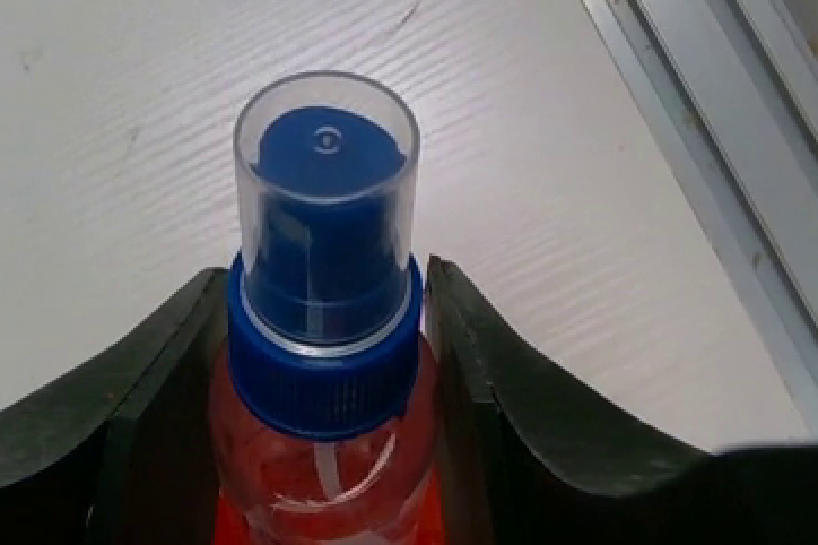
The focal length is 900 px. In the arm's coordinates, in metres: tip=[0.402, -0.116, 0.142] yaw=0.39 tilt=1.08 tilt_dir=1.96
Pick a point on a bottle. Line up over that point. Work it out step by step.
Bottle: pixel (322, 394)
Going straight down, the gripper lands at: (332, 284)
Error right in the image ≈ -0.001 m
Error up in the image ≈ -0.017 m
Image right, in the arm's axes = (cos(yaw), sin(yaw)) = (cos(0.39), sin(0.39)) = (0.925, 0.380)
Image up, in the arm's axes = (-sin(yaw), cos(yaw)) = (-0.380, 0.925)
Move = error right · image right + error up · image up = -0.001 · (0.925, 0.380) + (-0.017) · (-0.380, 0.925) = (0.006, -0.016) m
New position = tip + move = (0.402, -0.116) + (0.006, -0.016) = (0.408, -0.132) m
Length of the move = √(0.006² + (-0.016)²) = 0.017 m
Lined up before moving (within 0.02 m)? 0.017 < 0.02, so yes
